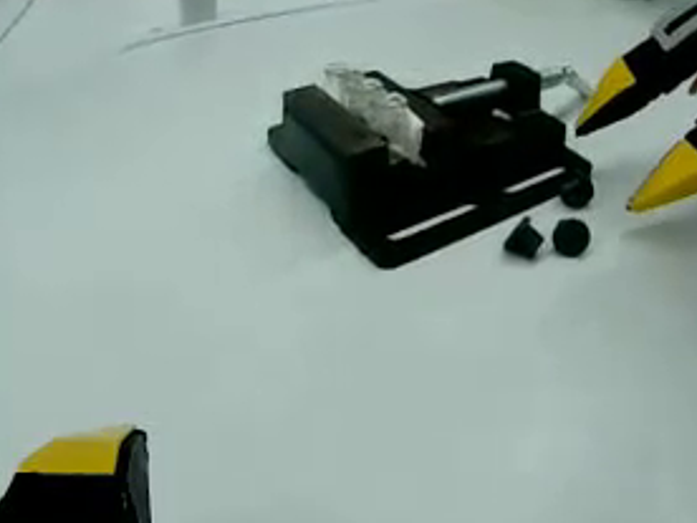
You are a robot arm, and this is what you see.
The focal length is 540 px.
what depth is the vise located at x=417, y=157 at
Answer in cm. ~25.1 cm.
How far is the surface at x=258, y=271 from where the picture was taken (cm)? ~24.4 cm.
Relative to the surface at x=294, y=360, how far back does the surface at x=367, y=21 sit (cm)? ~31.9 cm.
